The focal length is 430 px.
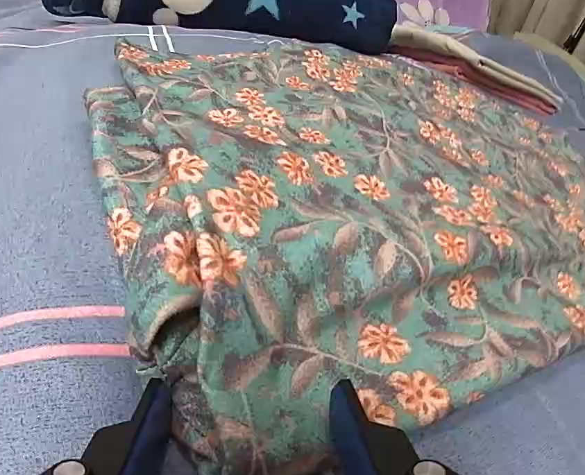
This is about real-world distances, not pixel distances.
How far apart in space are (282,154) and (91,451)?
0.14 meters

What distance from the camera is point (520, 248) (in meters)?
0.20

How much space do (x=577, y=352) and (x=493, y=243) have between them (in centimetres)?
7.6

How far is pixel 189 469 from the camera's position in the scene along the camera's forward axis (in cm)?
10.0

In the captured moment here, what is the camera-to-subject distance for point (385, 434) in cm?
8.8

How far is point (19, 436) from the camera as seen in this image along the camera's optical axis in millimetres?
91

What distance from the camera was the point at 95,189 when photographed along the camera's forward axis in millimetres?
167

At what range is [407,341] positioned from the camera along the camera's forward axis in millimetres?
149

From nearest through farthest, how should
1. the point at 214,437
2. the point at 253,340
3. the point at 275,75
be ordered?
the point at 214,437
the point at 253,340
the point at 275,75

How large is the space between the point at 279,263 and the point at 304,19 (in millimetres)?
368

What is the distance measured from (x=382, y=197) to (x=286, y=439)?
0.12 m

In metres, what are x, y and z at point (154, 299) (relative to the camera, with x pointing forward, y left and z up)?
(0.116, 0.039, -0.017)

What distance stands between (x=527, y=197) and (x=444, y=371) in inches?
7.51

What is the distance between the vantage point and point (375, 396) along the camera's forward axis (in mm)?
128

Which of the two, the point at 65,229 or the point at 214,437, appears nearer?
the point at 214,437

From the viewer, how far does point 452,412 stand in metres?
0.13

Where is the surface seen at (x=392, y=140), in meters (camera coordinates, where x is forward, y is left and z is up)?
(0.244, -0.059, 0.058)

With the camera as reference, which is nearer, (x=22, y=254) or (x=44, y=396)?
(x=44, y=396)

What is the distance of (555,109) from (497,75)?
16.7 cm

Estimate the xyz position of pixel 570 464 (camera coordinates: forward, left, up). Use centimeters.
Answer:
(13.0, -11.9, -8.9)

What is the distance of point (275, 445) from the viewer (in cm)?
10.6

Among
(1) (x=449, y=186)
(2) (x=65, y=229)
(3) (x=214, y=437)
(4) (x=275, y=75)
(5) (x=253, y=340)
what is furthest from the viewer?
(4) (x=275, y=75)

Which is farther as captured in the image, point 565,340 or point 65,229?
point 565,340
